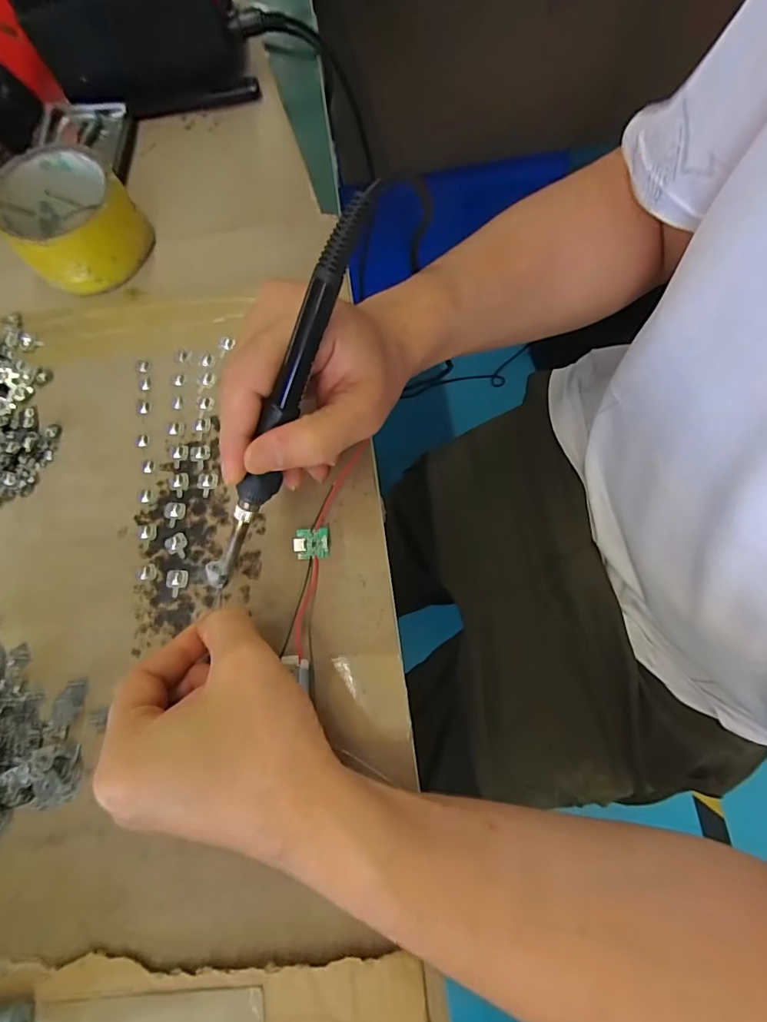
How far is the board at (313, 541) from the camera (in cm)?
28.4
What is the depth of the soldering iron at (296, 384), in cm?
22.8
